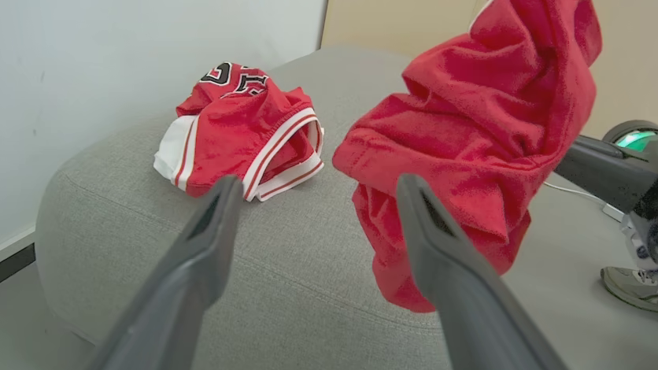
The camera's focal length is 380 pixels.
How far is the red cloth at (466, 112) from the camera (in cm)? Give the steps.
Actual span ≈ 7.8 cm
Endpoints: (411, 62), (542, 182)
Span in pixels = sqrt((542 - 411)^2 + (182 - 62)^2) = 178 px
Distance = focal length * actual span / span in pixels = 380 * 7.8 / 178 = 16.7 cm
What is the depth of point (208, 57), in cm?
105.3
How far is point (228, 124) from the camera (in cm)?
41.5
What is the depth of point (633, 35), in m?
1.20
